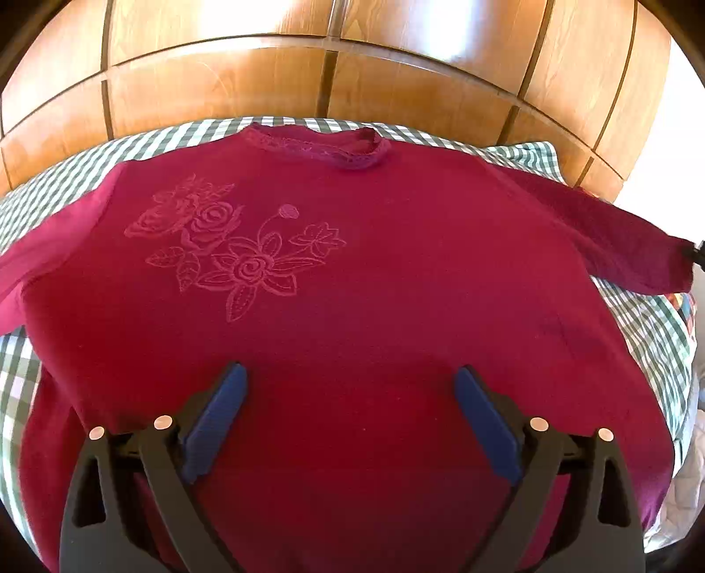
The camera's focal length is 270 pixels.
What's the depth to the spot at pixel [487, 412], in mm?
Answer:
78
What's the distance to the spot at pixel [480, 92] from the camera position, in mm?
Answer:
378
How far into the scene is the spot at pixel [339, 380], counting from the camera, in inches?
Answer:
4.0
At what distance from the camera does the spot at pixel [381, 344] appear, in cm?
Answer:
11.2
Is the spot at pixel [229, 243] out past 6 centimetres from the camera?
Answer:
Yep.
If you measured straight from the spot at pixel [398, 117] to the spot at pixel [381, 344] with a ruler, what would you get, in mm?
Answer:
456
